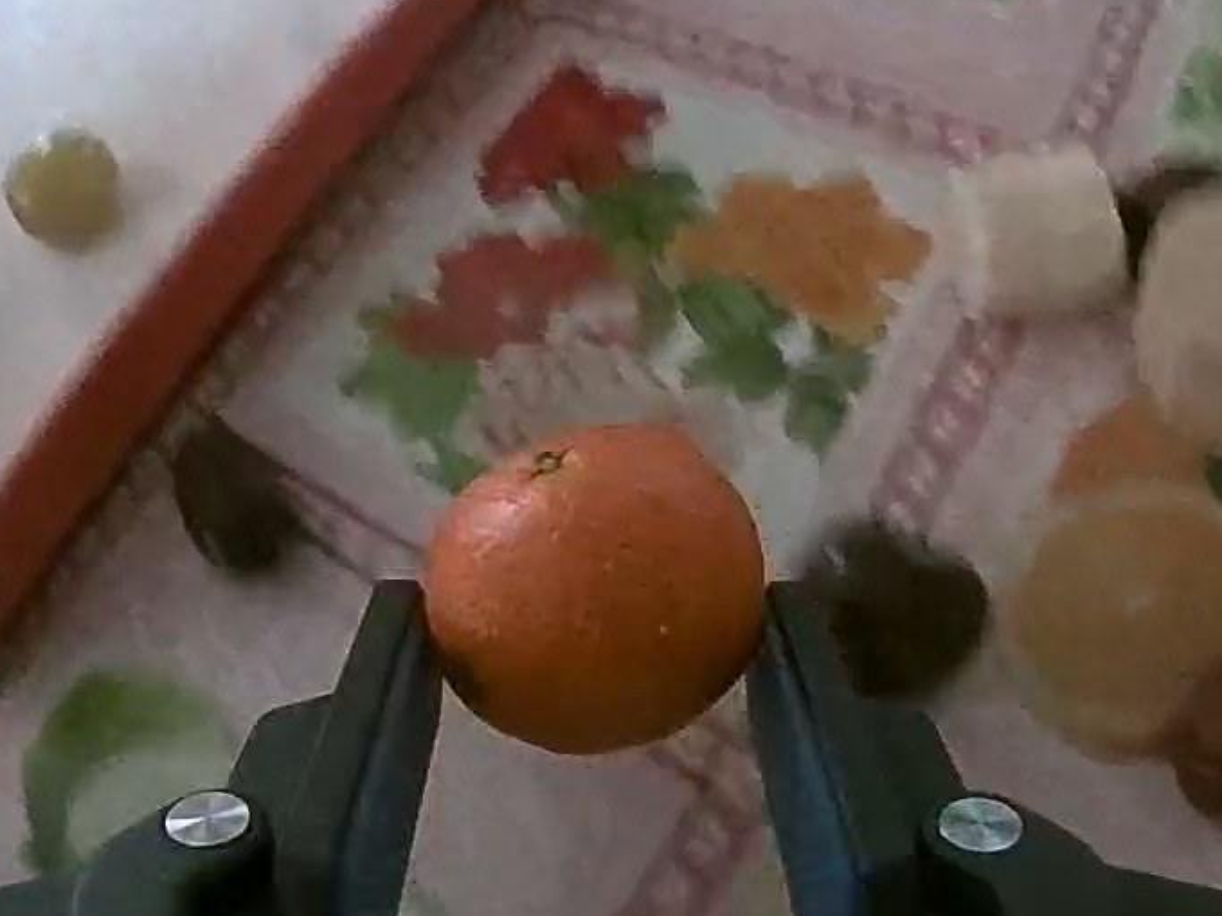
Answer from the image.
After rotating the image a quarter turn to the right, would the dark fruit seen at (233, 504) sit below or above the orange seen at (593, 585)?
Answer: above
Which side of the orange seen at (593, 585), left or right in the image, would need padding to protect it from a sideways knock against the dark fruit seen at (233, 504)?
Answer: left
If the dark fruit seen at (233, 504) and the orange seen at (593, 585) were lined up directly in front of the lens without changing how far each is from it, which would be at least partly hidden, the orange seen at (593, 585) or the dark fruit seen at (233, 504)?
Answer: the dark fruit
